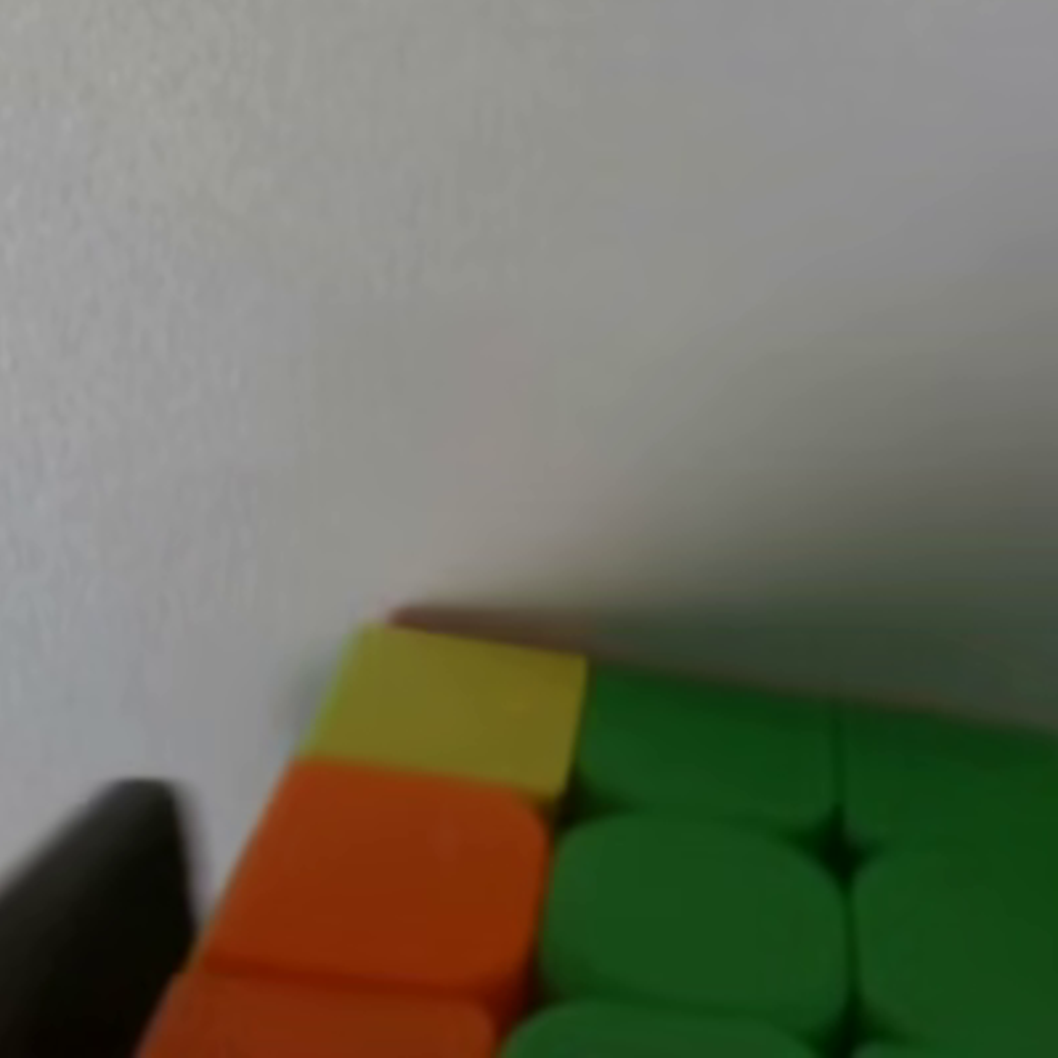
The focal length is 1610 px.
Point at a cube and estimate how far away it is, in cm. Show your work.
Position in the image: (680, 873)
Edges: (550, 896), (846, 946)
Apparent size = √((846 - 550)² + (946 - 896)²) = 300 px
Real size ≈ 1.9 cm
Depth = focal length × real size / apparent size = 1610 × 1.9 / 300 = 10.2 cm
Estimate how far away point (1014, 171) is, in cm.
11.5
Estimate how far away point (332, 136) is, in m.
0.117
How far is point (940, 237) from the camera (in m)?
0.117
